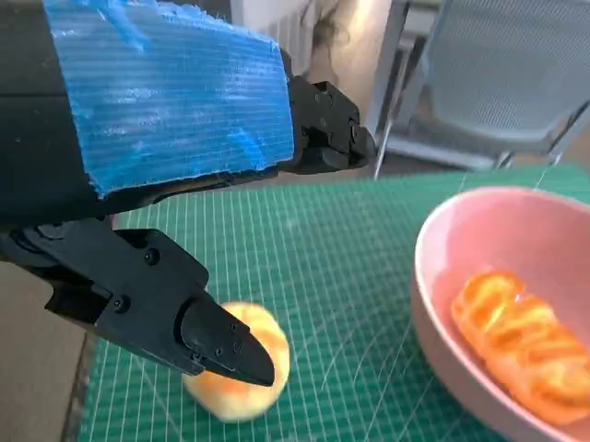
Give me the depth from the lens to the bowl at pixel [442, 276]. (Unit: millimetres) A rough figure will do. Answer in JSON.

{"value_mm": 287}

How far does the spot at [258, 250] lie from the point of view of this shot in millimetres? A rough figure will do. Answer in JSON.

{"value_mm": 334}

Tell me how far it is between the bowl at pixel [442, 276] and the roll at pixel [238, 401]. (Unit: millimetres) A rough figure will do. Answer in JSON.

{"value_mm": 180}

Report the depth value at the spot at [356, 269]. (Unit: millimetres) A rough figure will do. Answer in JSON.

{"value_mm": 324}

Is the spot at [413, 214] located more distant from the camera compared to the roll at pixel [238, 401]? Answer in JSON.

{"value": true}

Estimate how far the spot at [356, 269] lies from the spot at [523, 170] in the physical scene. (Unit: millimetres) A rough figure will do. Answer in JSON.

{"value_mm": 259}

